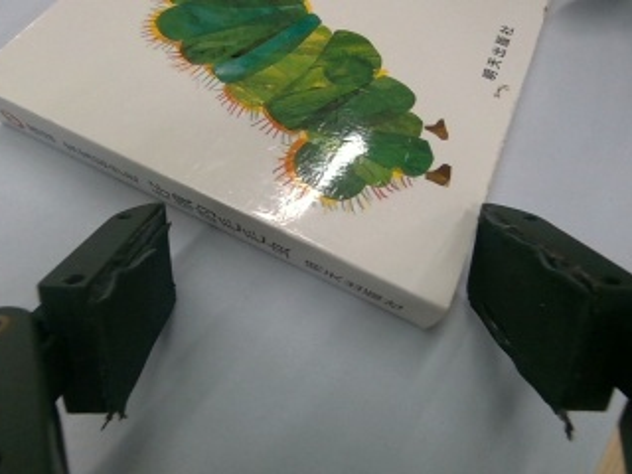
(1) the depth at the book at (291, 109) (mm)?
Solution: Roughly 100 mm.
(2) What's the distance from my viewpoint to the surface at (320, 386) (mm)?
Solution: It's about 96 mm away.
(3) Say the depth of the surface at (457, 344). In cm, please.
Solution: The camera is 10.4 cm from the surface at (457, 344).
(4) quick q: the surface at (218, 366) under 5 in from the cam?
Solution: yep
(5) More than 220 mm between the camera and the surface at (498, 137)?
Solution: nope
